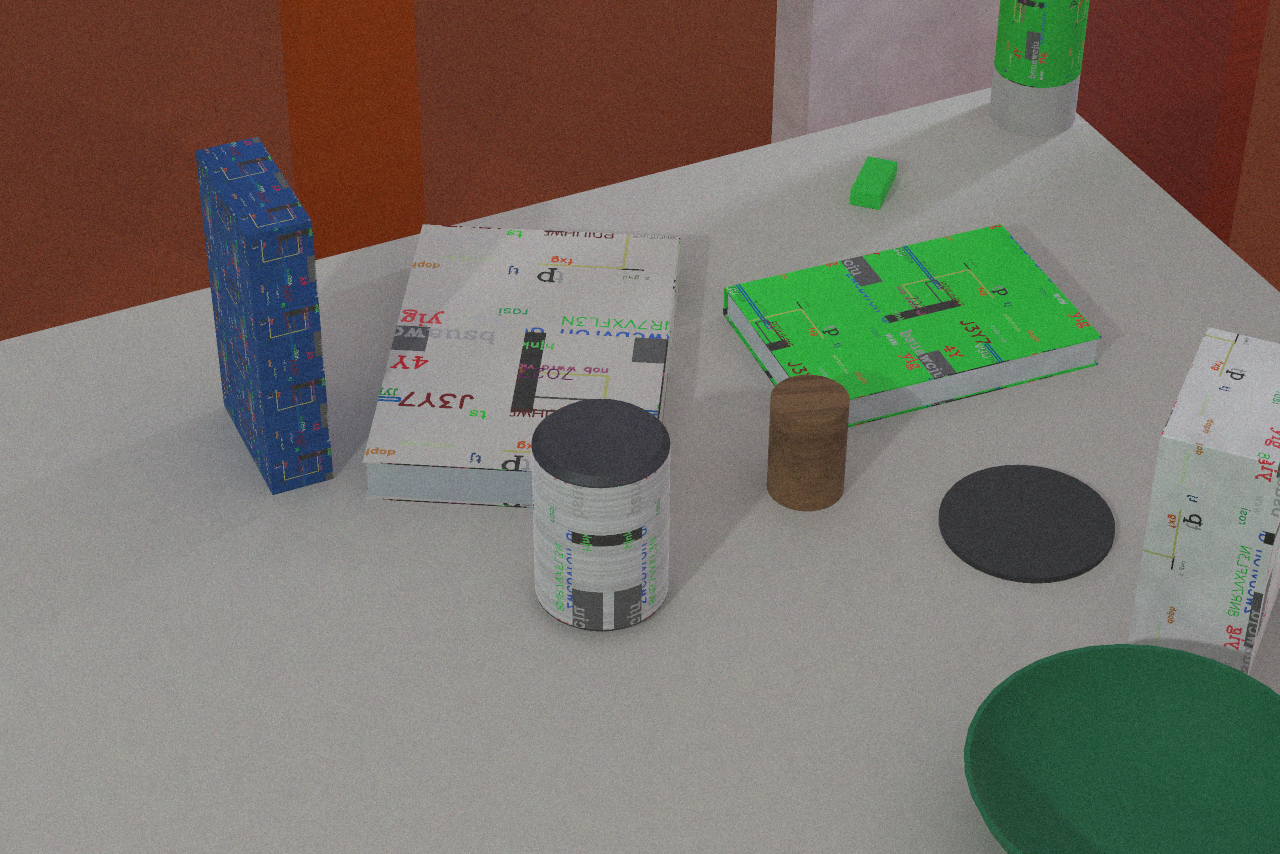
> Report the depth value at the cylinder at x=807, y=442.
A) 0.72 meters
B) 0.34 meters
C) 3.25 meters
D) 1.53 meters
D) 1.53 meters
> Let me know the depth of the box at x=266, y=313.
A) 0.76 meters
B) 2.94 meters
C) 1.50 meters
C) 1.50 meters
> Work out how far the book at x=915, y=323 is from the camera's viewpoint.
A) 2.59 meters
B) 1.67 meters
B) 1.67 meters
